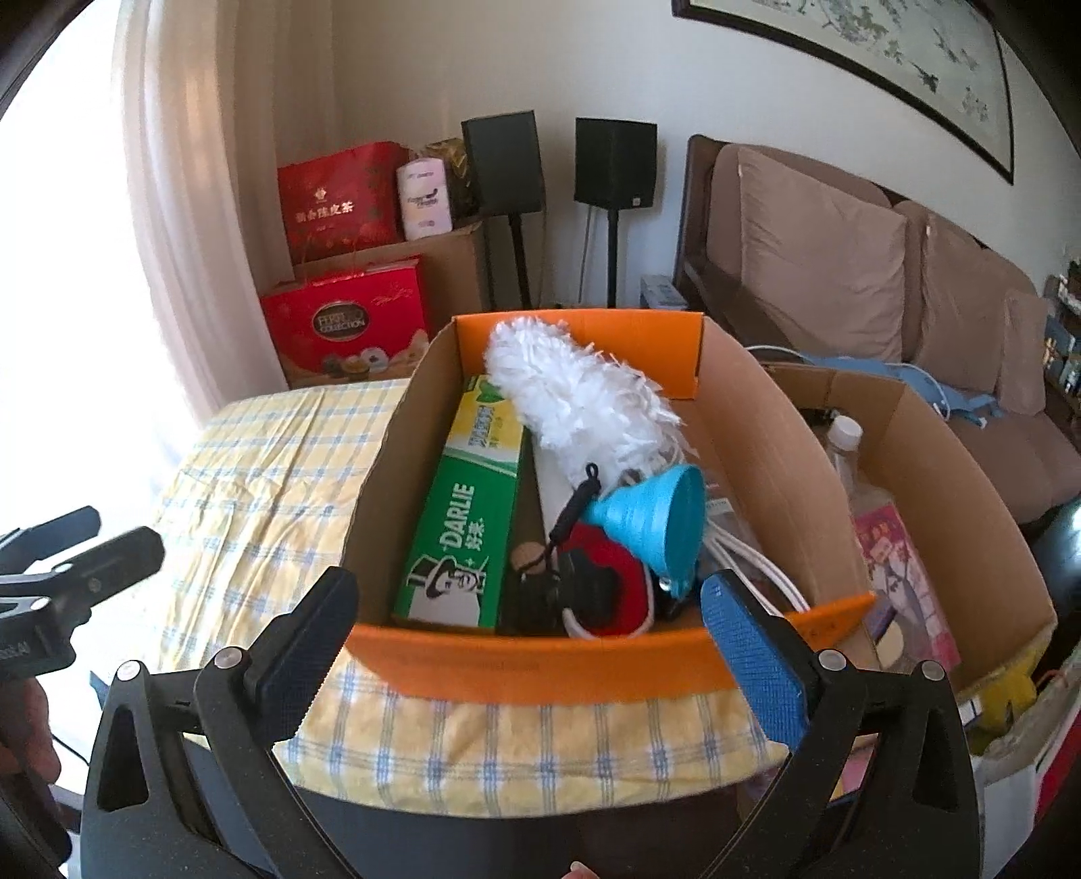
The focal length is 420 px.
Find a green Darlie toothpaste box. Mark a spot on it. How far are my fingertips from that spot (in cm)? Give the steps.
Where the fingertips would meet: pixel (536, 561), depth ≈ 12.9 cm
Green Darlie toothpaste box: pixel (467, 528), depth ≈ 24.0 cm
Ahead = object depth - fingertip depth = 24.0 - 12.9 = 11.1 cm
Right of the fingertips ≈ -4.0 cm
Down from the fingertips ≈ 1.1 cm
Total distance = √(ahead² + right² + down²) = √(11.1² + (-4.0)² + 1.1²) = 11.8 cm
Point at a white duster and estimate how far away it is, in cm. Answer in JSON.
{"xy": [582, 399], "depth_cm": 26.6}
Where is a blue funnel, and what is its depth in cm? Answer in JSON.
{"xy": [659, 518], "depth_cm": 19.7}
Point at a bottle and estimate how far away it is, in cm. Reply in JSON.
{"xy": [845, 440], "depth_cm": 27.6}
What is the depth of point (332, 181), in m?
0.584
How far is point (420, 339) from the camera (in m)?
0.733
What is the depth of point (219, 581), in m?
0.252
